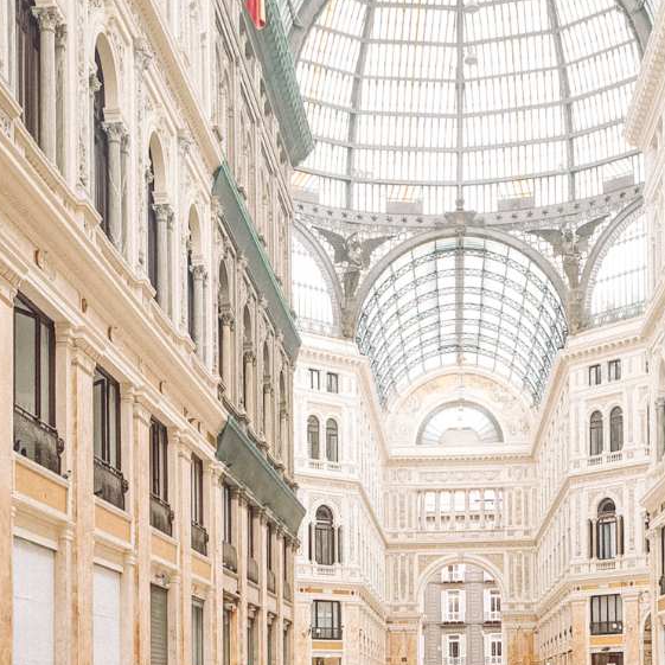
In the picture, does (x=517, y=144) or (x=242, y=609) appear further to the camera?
(x=517, y=144)

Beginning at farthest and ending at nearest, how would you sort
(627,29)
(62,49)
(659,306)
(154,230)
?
(627,29), (659,306), (154,230), (62,49)

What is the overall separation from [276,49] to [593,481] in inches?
1237

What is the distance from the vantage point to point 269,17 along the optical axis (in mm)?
39816

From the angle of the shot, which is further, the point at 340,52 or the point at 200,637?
the point at 340,52

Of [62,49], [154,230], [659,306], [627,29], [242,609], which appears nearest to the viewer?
[62,49]

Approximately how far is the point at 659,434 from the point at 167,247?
22.2 meters

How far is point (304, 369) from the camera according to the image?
6973 centimetres

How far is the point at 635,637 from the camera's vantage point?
61.5m

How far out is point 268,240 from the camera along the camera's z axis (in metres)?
42.0

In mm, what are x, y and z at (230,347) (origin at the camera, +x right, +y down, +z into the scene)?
(-2255, 351, 33644)

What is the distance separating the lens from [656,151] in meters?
44.1

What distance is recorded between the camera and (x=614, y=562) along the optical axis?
63.7m

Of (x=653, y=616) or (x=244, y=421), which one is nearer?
(x=244, y=421)

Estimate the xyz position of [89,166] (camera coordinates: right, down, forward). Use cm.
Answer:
(-326, -222, 2069)

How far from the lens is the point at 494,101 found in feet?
226

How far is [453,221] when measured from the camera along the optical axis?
68.2 m

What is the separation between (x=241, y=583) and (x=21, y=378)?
57.4ft

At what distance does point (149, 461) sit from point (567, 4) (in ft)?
145

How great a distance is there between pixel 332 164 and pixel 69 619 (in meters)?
50.0

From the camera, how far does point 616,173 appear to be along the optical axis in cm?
6532

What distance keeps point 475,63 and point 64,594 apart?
52.0 meters

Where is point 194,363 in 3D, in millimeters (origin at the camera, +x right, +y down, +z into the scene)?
(-2569, 586, 28425)
